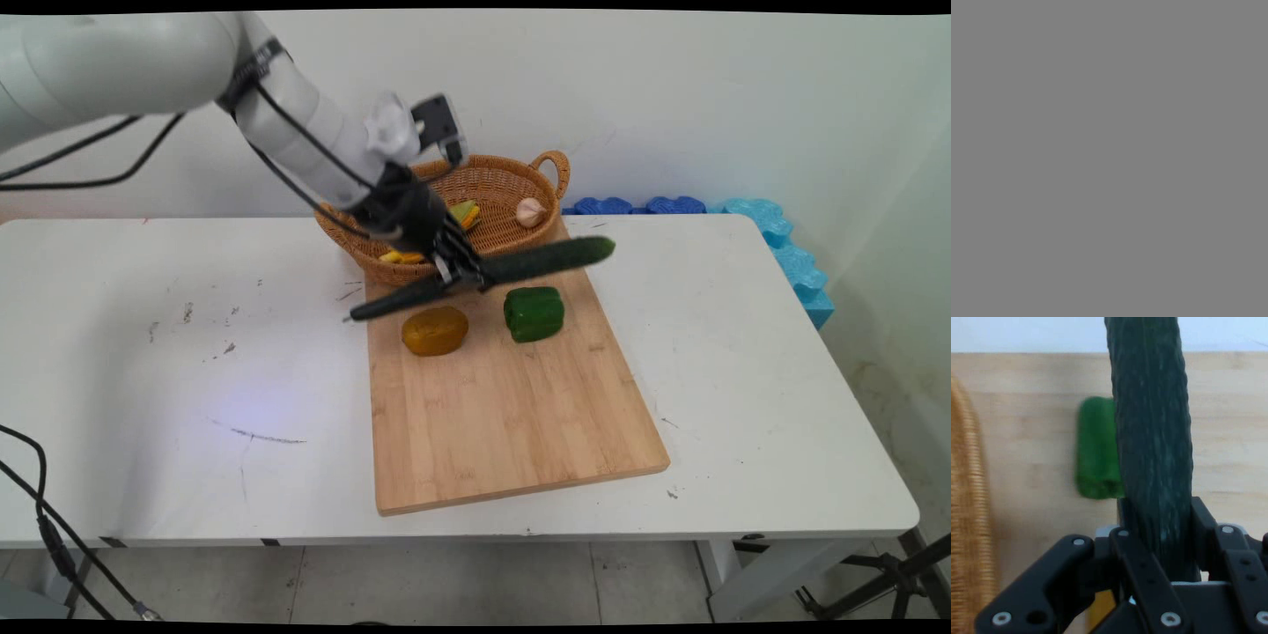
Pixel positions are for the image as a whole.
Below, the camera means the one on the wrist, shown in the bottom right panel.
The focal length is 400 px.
The estimated depth of the pepper seen at (x=1097, y=449) from the camera is 303mm.
Relative to the camera, point (x=1197, y=359) sits at a depth of 390mm.
Along the camera's viewing axis, the cucumber seen at (x=1152, y=436) is 175mm out.
In terms of distance to the camera, between point (x=1104, y=407) and point (x=1232, y=380) the larger belongs to point (x=1232, y=380).
